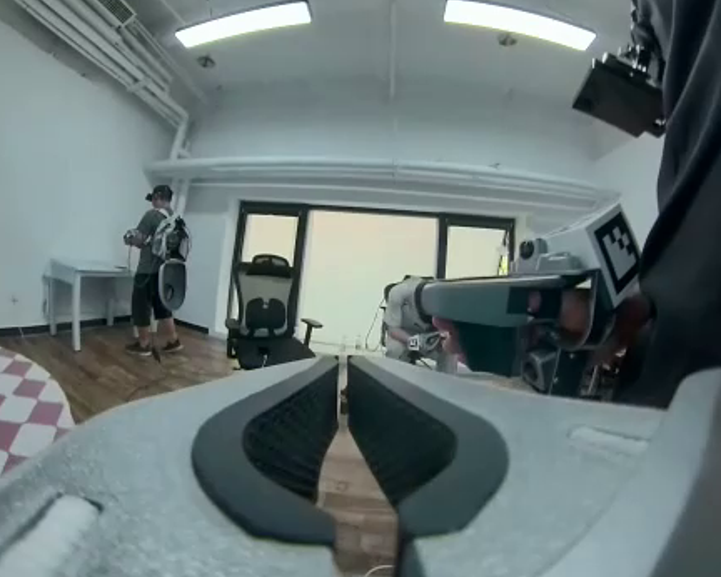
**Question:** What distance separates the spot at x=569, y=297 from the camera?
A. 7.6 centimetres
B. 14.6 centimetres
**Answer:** B. 14.6 centimetres

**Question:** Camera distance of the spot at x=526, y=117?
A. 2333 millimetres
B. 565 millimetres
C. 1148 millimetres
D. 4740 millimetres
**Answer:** A. 2333 millimetres

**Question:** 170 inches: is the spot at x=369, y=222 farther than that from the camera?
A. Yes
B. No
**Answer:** B. No

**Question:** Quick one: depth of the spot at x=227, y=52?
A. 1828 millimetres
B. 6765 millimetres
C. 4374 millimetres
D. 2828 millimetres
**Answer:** A. 1828 millimetres

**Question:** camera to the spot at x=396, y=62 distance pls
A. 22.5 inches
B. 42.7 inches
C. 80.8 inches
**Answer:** C. 80.8 inches

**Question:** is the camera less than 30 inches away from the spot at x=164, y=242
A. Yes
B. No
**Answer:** B. No

